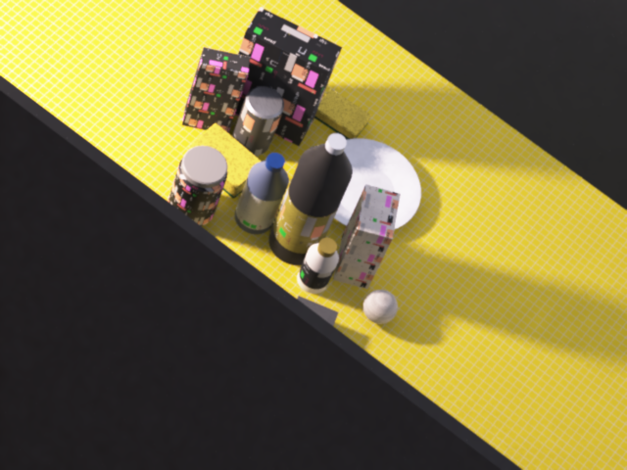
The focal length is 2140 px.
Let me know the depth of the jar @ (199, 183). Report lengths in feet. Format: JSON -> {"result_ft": 11.3}
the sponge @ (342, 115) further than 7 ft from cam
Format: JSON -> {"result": true}
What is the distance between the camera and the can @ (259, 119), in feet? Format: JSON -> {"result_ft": 11.7}
